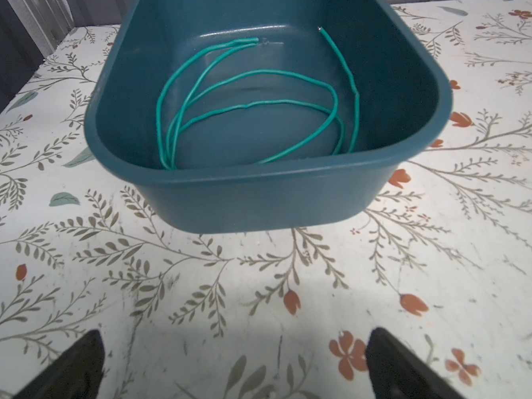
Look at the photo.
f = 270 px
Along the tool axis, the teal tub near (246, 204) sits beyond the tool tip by 4.2 centimeters.
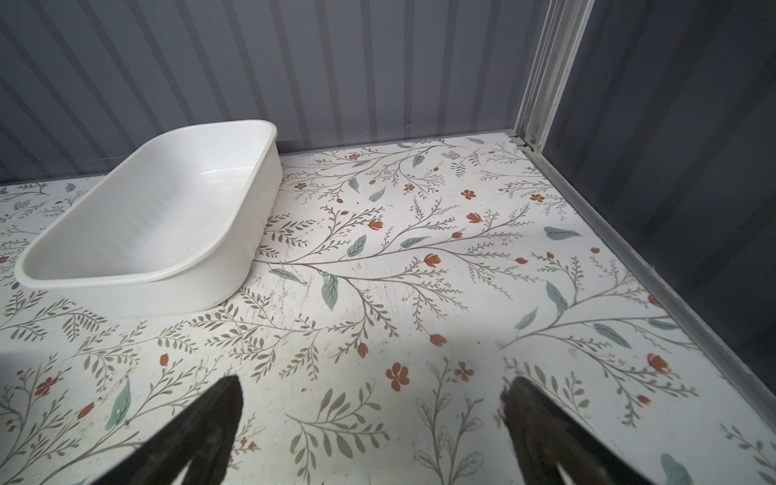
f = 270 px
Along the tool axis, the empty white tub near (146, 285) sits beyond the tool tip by 9.7 centimeters.
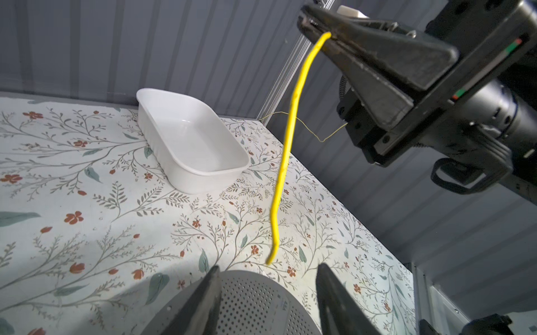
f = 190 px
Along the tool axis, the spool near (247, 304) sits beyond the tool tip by 5.2 centimeters.
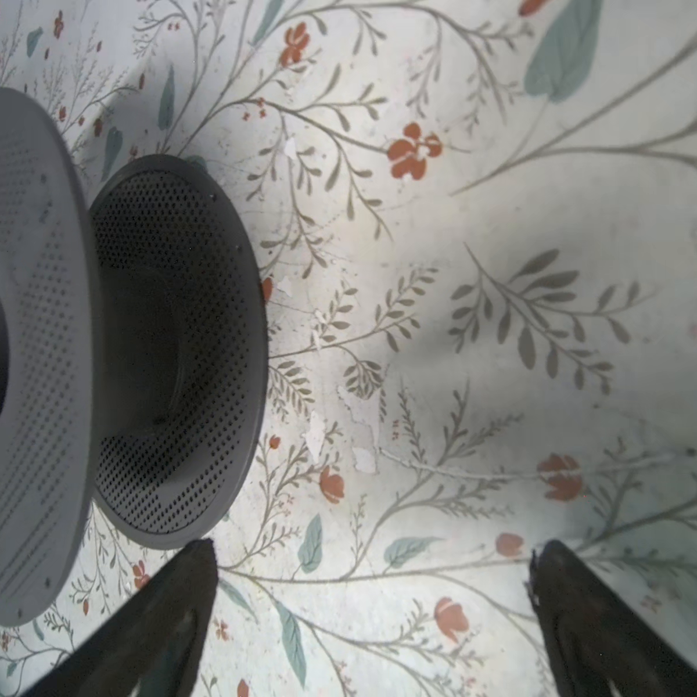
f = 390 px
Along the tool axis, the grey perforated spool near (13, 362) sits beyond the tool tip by 6.5 centimeters.
